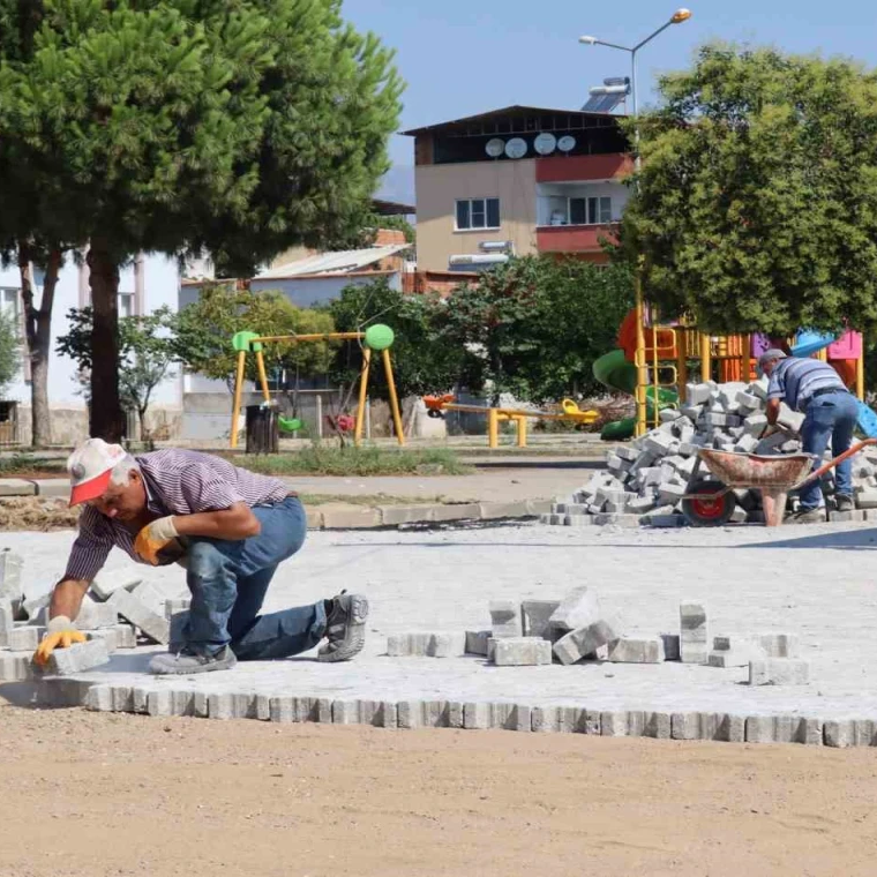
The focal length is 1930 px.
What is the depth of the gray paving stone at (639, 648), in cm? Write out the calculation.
Edges: (610, 650), (663, 650)
Actual size ≈ 23.7 cm
Size in the image = 663 − 610 = 53 px
Distance from the camera = focal length × actual size / size in the image = 1930 × 23.7 / 53 = 863.0 cm
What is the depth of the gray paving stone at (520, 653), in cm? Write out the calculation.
Edges: (489, 652), (551, 651)
Actual size ≈ 27.4 cm
Size in the image = √((551 − 489)² + (652 − 651)²) = 62 px
Distance from the camera = focal length × actual size / size in the image = 1930 × 27.4 / 62 = 852.9 cm
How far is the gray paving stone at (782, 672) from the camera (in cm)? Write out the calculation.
Edges: (748, 672), (809, 672)
Actual size ≈ 24.6 cm
Size in the image = 809 − 748 = 61 px
Distance from the camera = focal length × actual size / size in the image = 1930 × 24.6 / 61 = 778.3 cm
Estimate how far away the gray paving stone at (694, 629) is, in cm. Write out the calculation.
Edges: (694, 603), (694, 663)
Actual size ≈ 26.9 cm
Size in the image = 663 − 603 = 60 px
Distance from the camera = focal length × actual size / size in the image = 1930 × 26.9 / 60 = 865.3 cm
